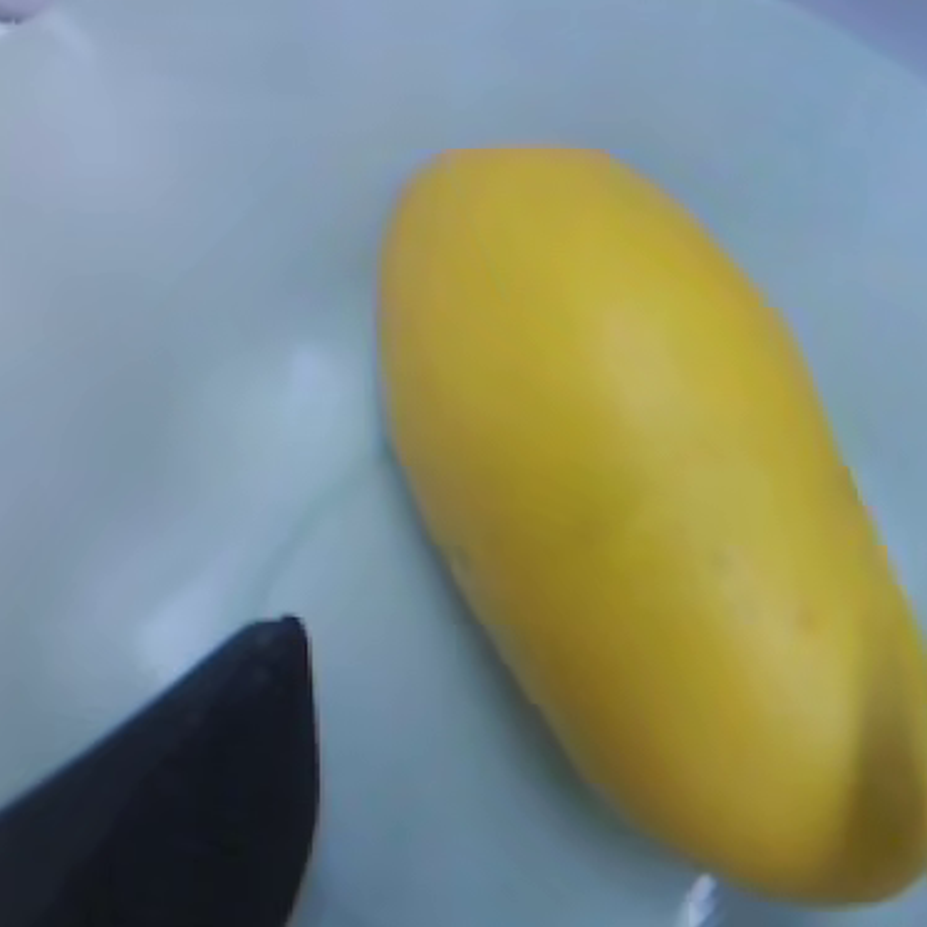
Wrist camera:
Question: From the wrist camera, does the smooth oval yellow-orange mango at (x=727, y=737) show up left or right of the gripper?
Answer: Right.

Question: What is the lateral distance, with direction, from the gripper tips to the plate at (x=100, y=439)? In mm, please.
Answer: Left: 69 mm.

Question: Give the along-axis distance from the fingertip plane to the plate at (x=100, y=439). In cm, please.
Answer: ~4.4 cm.

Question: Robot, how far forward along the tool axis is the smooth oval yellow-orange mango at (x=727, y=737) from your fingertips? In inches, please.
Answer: ~0.3 in.

